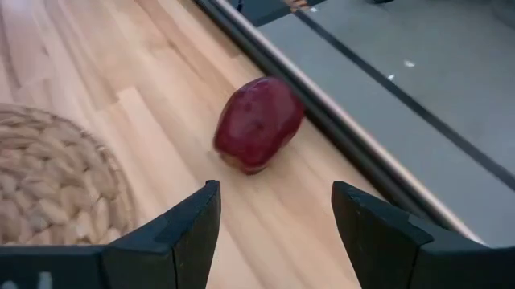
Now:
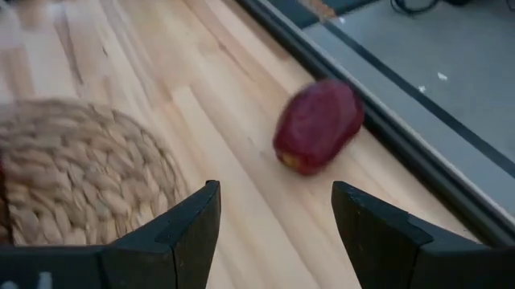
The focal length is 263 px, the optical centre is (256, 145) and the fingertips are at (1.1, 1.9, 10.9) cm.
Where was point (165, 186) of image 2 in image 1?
[106, 192]
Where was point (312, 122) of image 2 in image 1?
[250, 120]
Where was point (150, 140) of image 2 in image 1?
[92, 145]
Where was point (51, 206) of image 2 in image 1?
out of view
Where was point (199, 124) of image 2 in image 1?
[145, 126]
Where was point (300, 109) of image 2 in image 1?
[238, 108]
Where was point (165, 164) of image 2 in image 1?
[107, 169]
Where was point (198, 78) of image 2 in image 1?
[145, 78]
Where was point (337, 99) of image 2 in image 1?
[273, 97]
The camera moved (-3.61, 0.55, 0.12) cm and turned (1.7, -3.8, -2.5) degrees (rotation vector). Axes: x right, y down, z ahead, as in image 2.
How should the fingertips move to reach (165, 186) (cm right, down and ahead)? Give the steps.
Same point in image 1: (106, 192)
Lens distortion: small
With the camera's turn undone = (106, 192) rotated by (-1.7, 3.8, 2.5) degrees = (126, 192)
Parallax in x = 126 - 165 = -39 px
Pixels from centre = 126 - 256 = -130 px
Depth = (focal length * move right - pixels from centre * move ahead) / parallax = (263 * (-3.61) - (-130) * 0.12) / (-39) = (-949.43 - (-15.6)) / (-39) = -933.83 / (-39) = 23.9 cm
Right of the camera = (x - centre x) * depth / focal length = (165 - 256) * 23.9 / 263 = -8.3 cm
Down from the camera = (y - centre y) * depth / focal length = (186 - 145) * 23.9 / 263 = 3.7 cm
Offset = (right, down, depth) - fingertips = (-8.3, 3.7, 23.9) - (1.1, 1.9, 10.9) = (-9.4, 1.8, 13.0) cm
Between the fingers? no
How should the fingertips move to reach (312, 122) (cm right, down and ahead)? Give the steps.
Same point in image 1: (250, 120)
Lens distortion: small
With the camera's turn undone = (250, 120) rotated by (-1.7, 3.8, 2.5) degrees = (268, 128)
Parallax in x = 268 - 312 = -44 px
Pixels from centre = 268 - 256 = 12 px
Depth = (focal length * move right - pixels from centre * move ahead) / parallax = (263 * (-3.61) - 12 * 0.12) / (-44) = (-949.43 - 1.44) / (-44) = -950.87 / (-44) = 21.6 cm
Right of the camera = (x - centre x) * depth / focal length = (312 - 256) * 21.6 / 263 = 4.6 cm
Down from the camera = (y - centre y) * depth / focal length = (122 - 145) * 21.6 / 263 = -1.9 cm
Offset = (right, down, depth) - fingertips = (4.6, -1.9, 21.6) - (1.1, 1.9, 10.9) = (3.5, -3.8, 10.7) cm
Between the fingers? no
